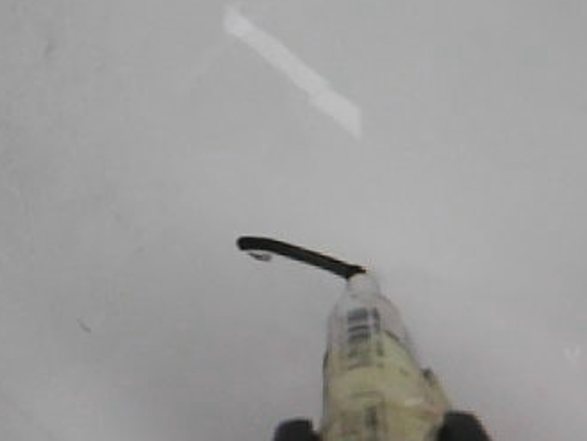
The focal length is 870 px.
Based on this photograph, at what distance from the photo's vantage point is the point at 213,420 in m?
0.213

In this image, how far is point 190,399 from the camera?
0.216 meters

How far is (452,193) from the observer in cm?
18.1

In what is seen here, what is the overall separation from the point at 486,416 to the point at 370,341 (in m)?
0.028

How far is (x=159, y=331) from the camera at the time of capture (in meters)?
0.222

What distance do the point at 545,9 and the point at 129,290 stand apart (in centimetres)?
12.3

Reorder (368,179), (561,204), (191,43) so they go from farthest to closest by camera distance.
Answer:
(191,43) → (368,179) → (561,204)

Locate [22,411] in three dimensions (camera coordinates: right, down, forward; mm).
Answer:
(-73, 52, 246)

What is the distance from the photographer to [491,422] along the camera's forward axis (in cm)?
17.4

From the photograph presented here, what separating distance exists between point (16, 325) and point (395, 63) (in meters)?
0.130

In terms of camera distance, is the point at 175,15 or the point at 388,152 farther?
the point at 175,15

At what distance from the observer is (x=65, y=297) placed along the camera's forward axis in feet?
0.785

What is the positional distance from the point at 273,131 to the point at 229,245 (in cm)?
2.9

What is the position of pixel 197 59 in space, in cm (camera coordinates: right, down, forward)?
(-2.3, -3.9, 21.9)

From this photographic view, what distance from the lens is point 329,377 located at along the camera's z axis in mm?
109

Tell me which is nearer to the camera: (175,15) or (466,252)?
(466,252)

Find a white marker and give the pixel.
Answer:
[368,363]

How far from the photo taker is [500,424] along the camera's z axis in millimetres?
173
